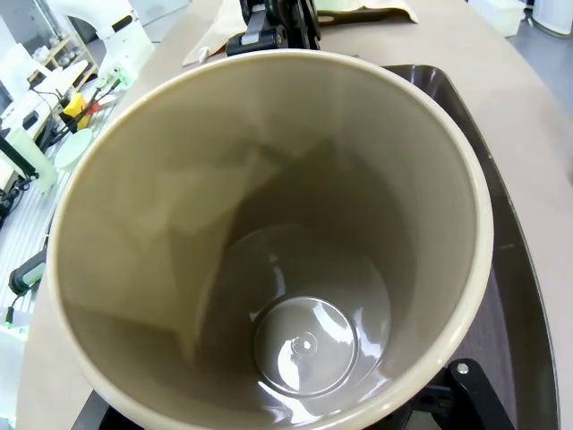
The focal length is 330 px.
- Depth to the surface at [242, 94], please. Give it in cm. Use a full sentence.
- The depth of the surface at [242, 94] is 11.2 cm.
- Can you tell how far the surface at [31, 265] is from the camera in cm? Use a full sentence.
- Judging by eye, the surface at [31, 265] is 43.9 cm from the camera.
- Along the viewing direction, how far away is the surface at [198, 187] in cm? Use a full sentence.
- The surface at [198, 187] appears at a camera distance of 12.4 cm.
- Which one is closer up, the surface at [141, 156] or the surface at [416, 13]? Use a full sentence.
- Of the surface at [141, 156] and the surface at [416, 13], nearest the camera position is the surface at [141, 156].
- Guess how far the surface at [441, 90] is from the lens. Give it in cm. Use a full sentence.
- The estimated depth of the surface at [441, 90] from the camera is 26.8 cm.
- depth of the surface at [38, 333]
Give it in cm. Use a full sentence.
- The depth of the surface at [38, 333] is 24.5 cm.
